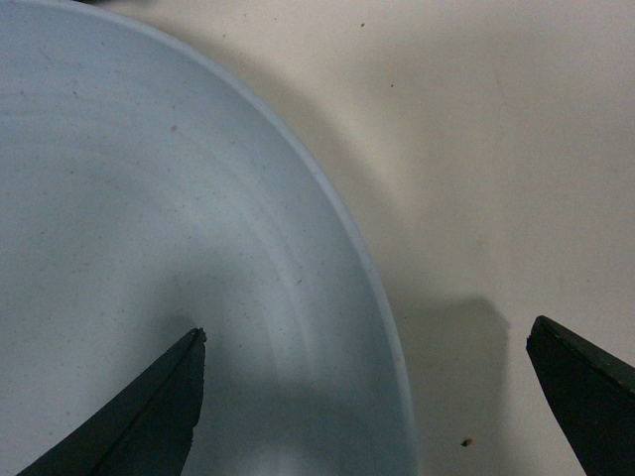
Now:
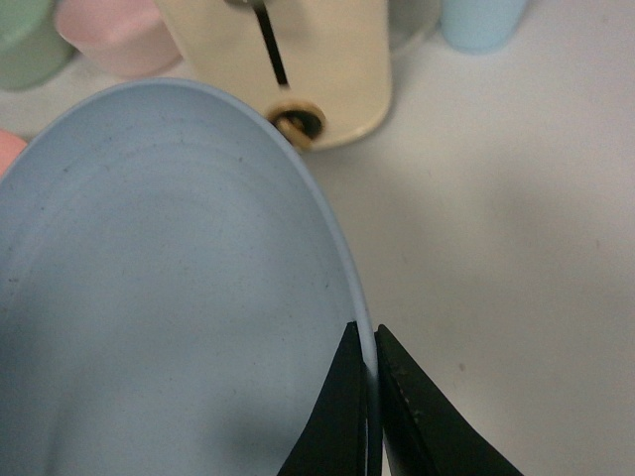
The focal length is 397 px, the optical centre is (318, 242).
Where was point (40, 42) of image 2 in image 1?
out of view
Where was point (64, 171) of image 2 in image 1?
out of view
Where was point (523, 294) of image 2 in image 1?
[558, 271]
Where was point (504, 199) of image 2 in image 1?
[504, 84]
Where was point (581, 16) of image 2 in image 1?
out of view
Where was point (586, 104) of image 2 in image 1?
out of view
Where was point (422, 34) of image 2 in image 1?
out of view
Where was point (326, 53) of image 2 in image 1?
out of view
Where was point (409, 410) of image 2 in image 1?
on the gripper
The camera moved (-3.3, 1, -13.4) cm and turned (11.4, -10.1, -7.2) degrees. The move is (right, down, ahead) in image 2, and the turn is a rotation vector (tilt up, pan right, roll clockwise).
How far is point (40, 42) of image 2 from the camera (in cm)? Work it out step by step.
In image 1: out of view, so can't triangulate
Estimated depth ~ 35.5 cm
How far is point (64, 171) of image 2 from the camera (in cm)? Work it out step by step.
In image 1: out of view, so can't triangulate
Estimated depth ~ 17.1 cm
